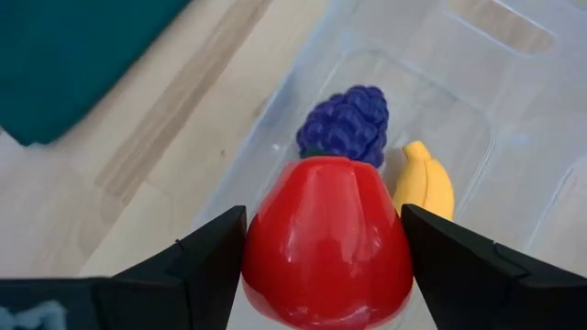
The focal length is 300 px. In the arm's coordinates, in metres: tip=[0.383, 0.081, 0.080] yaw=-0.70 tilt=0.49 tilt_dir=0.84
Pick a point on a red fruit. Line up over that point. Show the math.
Red fruit: at (326, 240)
Going straight down, the gripper lands at: (323, 216)
Error right in the image ≈ -0.003 m
Error up in the image ≈ -0.005 m
Image right, in the arm's axes = (cos(yaw), sin(yaw)) = (cos(-0.70), sin(-0.70)) = (0.765, -0.644)
Image up, in the arm's axes = (-sin(yaw), cos(yaw)) = (0.644, 0.765)
Move = error right · image right + error up · image up = -0.003 · (0.765, -0.644) + (-0.005) · (0.644, 0.765) = (-0.006, -0.002) m
New position = tip + move = (0.383, 0.081) + (-0.006, -0.002) = (0.377, 0.079) m
Distance to move = √((-0.006)² + (-0.002)²) = 0.006 m
Lined up before moving (within 0.02 m)? 0.006 < 0.02, so yes
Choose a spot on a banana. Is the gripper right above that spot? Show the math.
Banana: at (423, 188)
Going straight down, the gripper lands at: (323, 216)
Error right in the image ≈ 0.059 m
Error up in the image ≈ 0.013 m
Image right, in the arm's axes = (cos(yaw), sin(yaw)) = (cos(-0.70), sin(-0.70)) = (0.765, -0.644)
Image up, in the arm's axes = (-sin(yaw), cos(yaw)) = (0.644, 0.765)
Move = error right · image right + error up · image up = 0.059 · (0.765, -0.644) + 0.013 · (0.644, 0.765) = (0.054, -0.028) m
New position = tip + move = (0.383, 0.081) + (0.054, -0.028) = (0.437, 0.053) m
Distance to move = √(0.054² + (-0.028)²) = 0.061 m
Lined up (within 0.02 m)? 0.061 ≥ 0.02, so no
